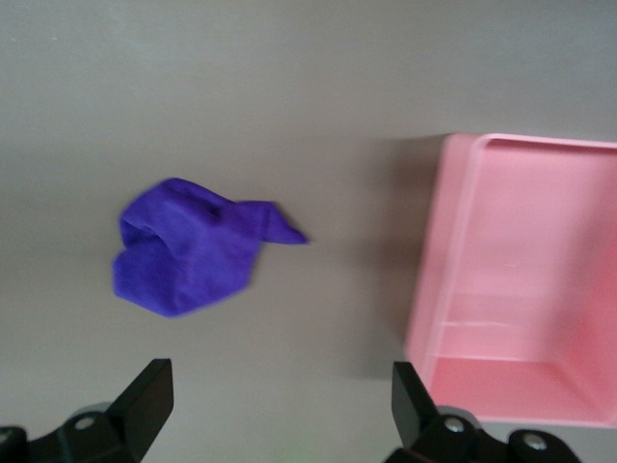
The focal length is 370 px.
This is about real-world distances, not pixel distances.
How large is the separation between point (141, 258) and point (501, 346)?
483mm

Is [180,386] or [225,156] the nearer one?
[225,156]

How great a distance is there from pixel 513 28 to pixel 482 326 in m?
0.35

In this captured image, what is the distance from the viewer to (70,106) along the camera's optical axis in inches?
15.59

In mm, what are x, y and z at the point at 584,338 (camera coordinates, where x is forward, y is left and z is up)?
(480, -356, -136)

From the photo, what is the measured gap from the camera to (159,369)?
5.40 inches

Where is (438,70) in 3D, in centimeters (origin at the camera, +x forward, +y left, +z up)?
(38.7, -13.3, 16.9)

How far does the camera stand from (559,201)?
435mm

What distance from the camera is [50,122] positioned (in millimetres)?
401

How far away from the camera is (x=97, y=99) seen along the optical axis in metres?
0.39

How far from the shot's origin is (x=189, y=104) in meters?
0.40

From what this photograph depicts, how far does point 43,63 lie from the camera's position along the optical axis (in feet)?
1.25

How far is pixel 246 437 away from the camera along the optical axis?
0.57 m

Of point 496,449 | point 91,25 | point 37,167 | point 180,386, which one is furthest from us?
point 180,386

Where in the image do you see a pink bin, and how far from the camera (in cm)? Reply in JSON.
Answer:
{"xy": [521, 280], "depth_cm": 47.0}

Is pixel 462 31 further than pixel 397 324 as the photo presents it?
No

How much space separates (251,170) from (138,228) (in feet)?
0.48

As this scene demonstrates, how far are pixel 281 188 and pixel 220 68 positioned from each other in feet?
0.46
